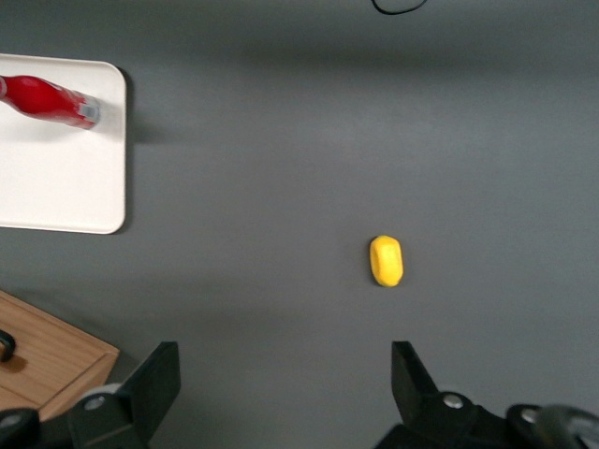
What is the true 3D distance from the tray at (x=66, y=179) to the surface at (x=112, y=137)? 10.3 centimetres
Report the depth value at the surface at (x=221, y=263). 59.8 centimetres
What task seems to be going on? A robot seems to be handling or sorting small objects on a table, though the exact task isn't clear.
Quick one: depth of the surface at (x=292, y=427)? 63.9 centimetres
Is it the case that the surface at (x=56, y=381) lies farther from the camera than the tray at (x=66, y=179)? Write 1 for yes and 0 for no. 0
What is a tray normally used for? It is used for holding or carrying items.
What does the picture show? A gray surface with a small yellow object, a red bottle on a white tray, part of a wooden box with a black handle, and black robotic gripper parts along the bottom edge.
